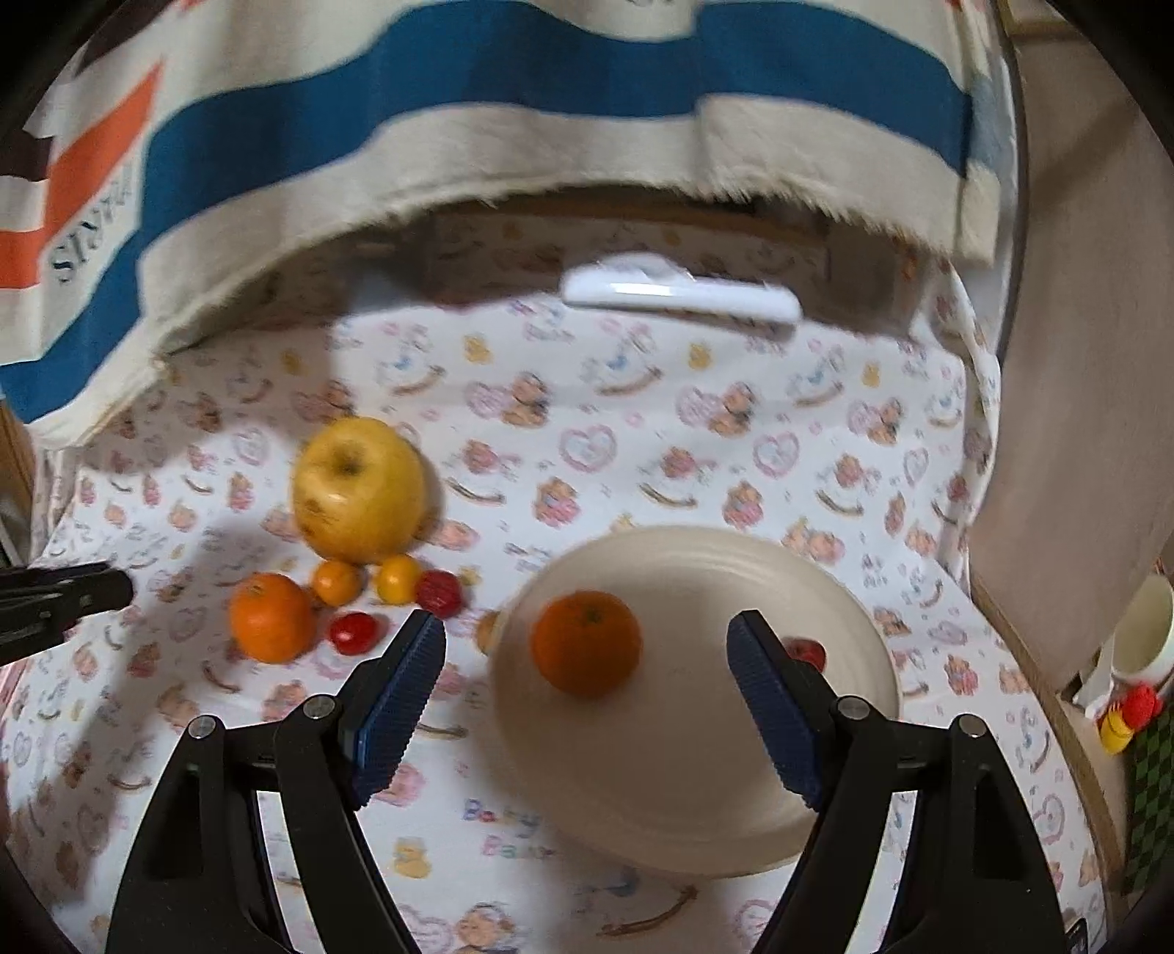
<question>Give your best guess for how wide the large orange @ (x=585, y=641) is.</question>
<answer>4.8 centimetres</answer>
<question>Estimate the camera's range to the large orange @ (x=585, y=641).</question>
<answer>18.0 centimetres</answer>
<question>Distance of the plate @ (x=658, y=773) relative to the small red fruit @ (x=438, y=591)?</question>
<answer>14.3 centimetres</answer>
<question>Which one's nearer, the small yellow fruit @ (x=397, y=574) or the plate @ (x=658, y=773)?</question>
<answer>The plate</answer>
